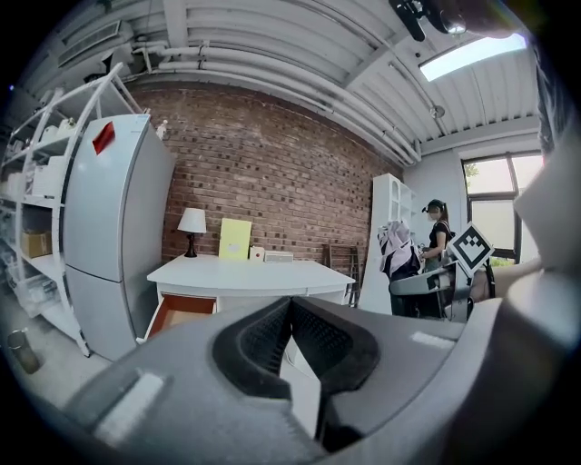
1. Is it the case that the open drawer at (182,314) lies farther from the camera than the surface at (370,200)? (yes/no)
No
2. Am I right that the umbrella at (397,247) is closer to the camera than the surface at (231,200), or not? (yes/no)
Yes
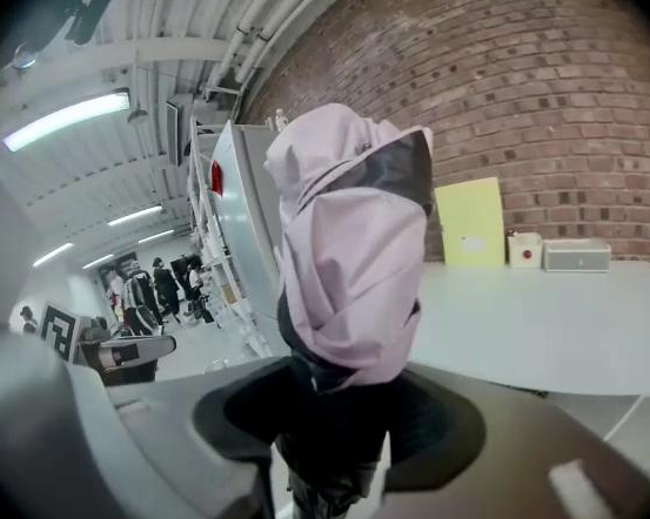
3. Is it the case that the surface at (447,126) lies farther from the camera than the umbrella at (354,243)? (yes/no)
Yes
4. Am I right that the surface at (247,199) is closer to the camera than the surface at (497,329), or not? (yes/no)
No
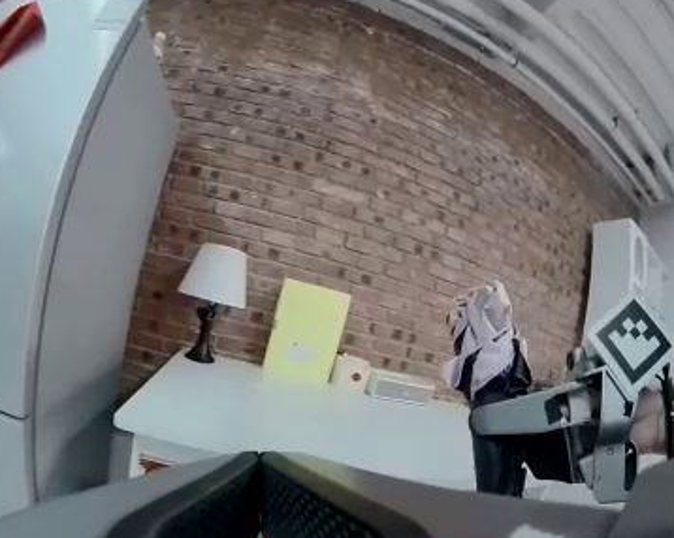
5. Is it the case that the surface at (192,194) lies farther from the camera than the umbrella at (481,333)? (yes/no)
Yes
6. Am I right that the surface at (160,399) is closer to the camera than the surface at (460,93), or not? (yes/no)
Yes
